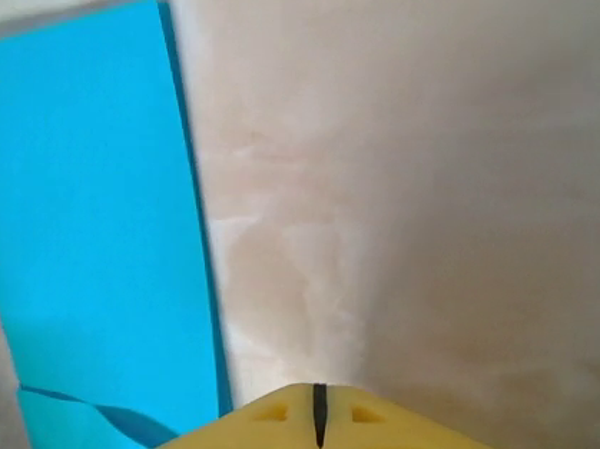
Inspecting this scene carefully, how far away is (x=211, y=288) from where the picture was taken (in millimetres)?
119

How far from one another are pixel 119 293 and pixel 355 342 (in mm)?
67

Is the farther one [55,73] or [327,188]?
[55,73]

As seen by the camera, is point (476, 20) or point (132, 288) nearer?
point (476, 20)

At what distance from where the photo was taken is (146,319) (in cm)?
13.5

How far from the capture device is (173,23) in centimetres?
10.7

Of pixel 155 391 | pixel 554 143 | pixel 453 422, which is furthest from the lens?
pixel 155 391

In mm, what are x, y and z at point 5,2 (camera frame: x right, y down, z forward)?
(-74, -56, 141)

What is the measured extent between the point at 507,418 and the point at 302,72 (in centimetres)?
6.3

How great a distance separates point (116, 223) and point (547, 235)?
0.312ft

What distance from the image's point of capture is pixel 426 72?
79mm

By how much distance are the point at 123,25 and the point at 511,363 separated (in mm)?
95

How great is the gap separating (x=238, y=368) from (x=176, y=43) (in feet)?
0.221

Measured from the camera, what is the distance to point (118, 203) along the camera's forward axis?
130 millimetres

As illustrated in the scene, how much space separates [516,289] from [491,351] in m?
0.011

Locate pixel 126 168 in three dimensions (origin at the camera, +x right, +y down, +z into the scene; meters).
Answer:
(-0.038, -0.013, 0.125)

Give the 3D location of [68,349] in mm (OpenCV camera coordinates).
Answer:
(-65, 35, 162)

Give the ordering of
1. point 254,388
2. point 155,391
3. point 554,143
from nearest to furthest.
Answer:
point 554,143
point 254,388
point 155,391

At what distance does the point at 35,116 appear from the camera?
0.462ft

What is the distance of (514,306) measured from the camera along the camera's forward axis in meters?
0.079

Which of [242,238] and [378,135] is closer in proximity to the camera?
[378,135]

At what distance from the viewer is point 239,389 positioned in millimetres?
123

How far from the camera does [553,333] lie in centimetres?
7.7
